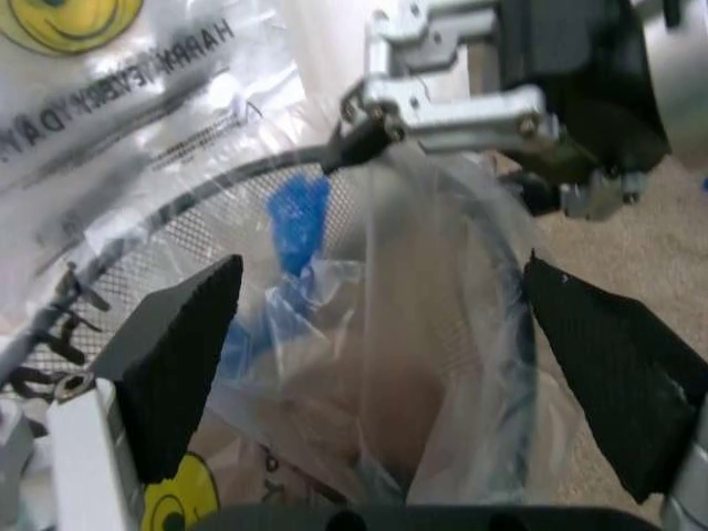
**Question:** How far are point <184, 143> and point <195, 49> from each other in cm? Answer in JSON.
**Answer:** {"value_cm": 6.8}

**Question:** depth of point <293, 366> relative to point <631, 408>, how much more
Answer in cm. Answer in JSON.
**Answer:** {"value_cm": 17.4}

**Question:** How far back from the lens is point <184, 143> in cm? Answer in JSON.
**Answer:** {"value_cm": 36.0}

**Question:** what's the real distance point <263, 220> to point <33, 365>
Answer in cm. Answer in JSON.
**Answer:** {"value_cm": 13.3}

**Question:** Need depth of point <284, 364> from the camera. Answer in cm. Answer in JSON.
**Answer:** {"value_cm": 25.4}

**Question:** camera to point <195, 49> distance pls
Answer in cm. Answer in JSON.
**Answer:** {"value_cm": 33.6}

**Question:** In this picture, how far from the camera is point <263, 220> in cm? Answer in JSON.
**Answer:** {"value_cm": 24.5}

